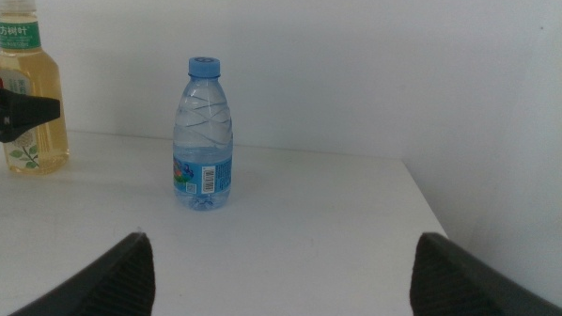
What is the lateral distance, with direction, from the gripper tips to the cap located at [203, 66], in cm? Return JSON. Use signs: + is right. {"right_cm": -6.5}
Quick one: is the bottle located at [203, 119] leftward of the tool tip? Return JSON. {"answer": true}
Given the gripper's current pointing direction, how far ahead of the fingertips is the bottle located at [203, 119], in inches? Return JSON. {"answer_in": 12.7}
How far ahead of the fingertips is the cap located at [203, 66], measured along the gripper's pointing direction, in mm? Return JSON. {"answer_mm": 325}
